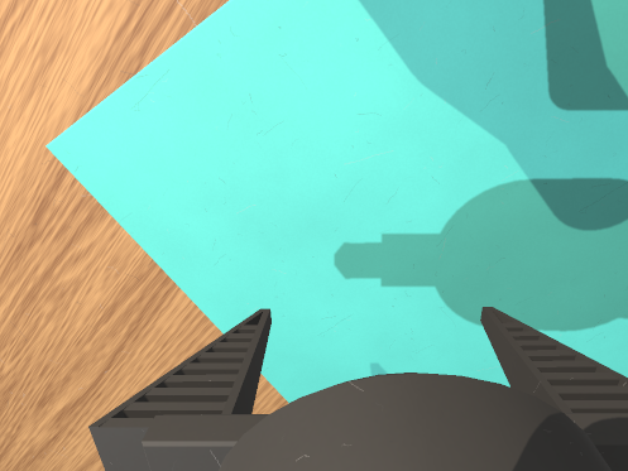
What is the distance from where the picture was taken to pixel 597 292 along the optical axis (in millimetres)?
139

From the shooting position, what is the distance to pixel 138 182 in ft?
0.44

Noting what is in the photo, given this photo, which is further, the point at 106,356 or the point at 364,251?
the point at 106,356

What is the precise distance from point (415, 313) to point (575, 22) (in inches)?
4.56

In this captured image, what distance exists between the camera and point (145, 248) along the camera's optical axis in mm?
147

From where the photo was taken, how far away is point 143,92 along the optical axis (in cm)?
11.9

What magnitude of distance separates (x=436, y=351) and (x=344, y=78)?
0.399 ft

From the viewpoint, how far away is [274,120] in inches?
4.70

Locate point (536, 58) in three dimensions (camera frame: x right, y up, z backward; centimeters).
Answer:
(6.9, 5.5, -10.3)

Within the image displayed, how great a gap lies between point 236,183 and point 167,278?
0.282ft

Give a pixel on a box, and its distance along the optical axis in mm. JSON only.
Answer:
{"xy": [428, 150], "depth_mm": 119}

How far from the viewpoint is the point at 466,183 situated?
0.12m

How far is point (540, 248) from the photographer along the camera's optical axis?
5.22 inches

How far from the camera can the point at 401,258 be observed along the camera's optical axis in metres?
0.14

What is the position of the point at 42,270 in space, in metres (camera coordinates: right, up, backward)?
(-0.138, -0.018, -0.195)
